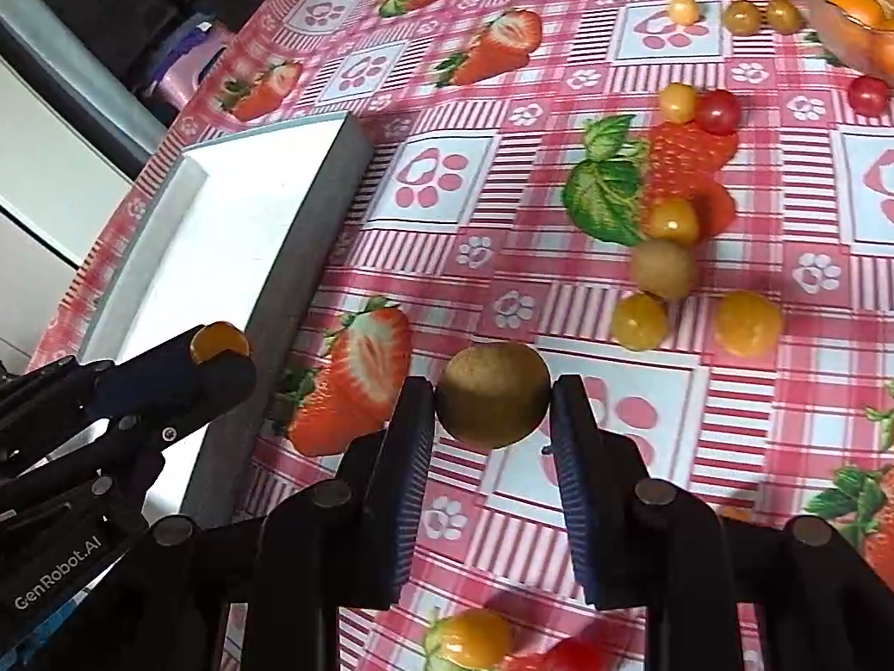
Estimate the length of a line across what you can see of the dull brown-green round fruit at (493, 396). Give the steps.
Physical size ≈ 2.4 cm
Endpoints: (493, 344), (493, 449)
Size in the image = 449 − 344 = 105 px
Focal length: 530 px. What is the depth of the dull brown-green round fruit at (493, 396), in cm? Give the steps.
Depth = focal length × physical size / size in the image = 530 × 2.4 / 105 = 12.1 cm
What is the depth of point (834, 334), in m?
0.165
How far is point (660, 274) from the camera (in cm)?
18.8
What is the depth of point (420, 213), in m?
0.288
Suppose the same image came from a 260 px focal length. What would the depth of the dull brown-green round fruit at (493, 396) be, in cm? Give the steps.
Depth = focal length × physical size / size in the image = 260 × 2.4 / 105 = 5.9 cm
